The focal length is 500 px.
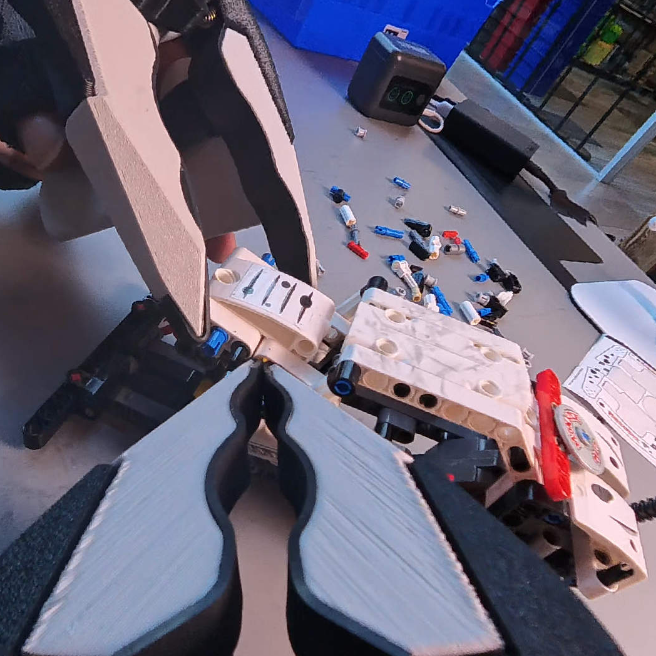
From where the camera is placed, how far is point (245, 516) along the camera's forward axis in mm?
179

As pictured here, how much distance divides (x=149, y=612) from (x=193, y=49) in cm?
19.3

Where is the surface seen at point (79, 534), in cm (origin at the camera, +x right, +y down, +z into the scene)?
(-4.0, 3.3, 7.1)

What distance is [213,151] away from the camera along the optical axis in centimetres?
19.8

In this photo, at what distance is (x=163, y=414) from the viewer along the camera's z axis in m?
0.176

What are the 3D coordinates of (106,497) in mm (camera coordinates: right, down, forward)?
(-39, 29, 79)

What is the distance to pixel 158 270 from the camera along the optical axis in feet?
0.443

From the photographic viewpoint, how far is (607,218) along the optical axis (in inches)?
134.81

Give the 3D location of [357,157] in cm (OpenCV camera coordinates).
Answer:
(1.9, -14.0, 47.4)

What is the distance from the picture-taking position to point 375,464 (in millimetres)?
94

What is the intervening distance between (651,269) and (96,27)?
9.065 ft

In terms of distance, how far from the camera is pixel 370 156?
48.7 cm

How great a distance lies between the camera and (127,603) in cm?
6.1

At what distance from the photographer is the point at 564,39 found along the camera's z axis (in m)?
4.657
